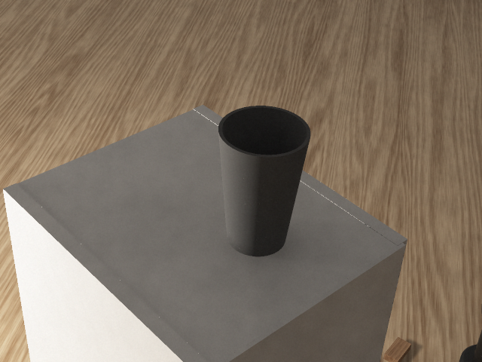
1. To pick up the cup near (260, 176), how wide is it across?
2.4 in
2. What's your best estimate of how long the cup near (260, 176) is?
4.9 in
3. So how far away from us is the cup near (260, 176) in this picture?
24.7 in
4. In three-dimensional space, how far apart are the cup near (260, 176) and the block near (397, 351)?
32.1 in
